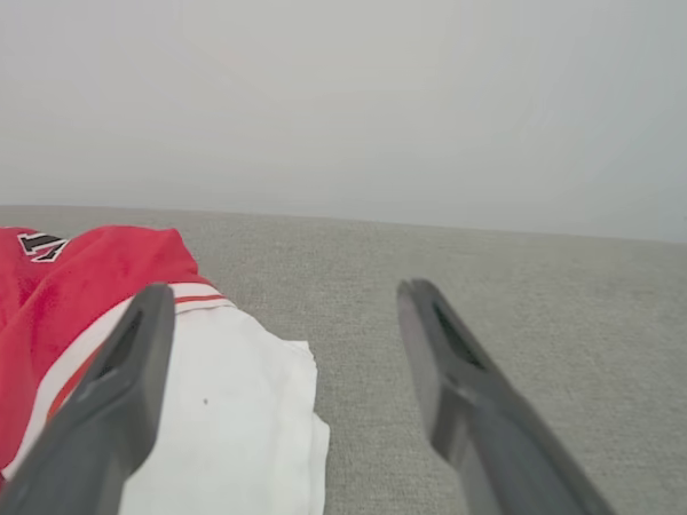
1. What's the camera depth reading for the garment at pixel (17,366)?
Looks like 21.5 centimetres.
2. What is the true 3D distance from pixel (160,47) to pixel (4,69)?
Around 16.5 centimetres, point to point.
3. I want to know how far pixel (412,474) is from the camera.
The camera is 26.8 centimetres from pixel (412,474).
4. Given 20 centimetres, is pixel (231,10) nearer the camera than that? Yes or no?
no
